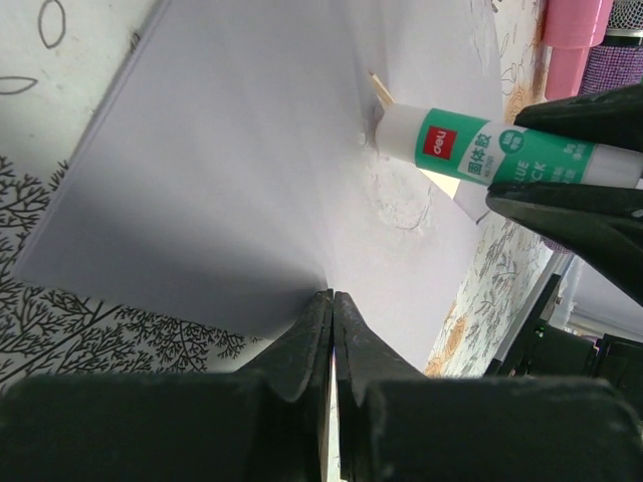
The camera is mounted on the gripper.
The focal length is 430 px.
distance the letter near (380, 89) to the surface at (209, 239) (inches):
3.1
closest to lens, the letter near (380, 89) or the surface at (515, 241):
letter near (380, 89)
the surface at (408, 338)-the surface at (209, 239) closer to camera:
surface at (209, 239)
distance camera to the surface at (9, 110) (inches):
2.8
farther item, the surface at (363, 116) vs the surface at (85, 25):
surface at (363, 116)
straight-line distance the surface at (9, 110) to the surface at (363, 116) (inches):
3.8
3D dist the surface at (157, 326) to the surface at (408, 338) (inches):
5.9
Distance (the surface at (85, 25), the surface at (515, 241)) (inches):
13.2
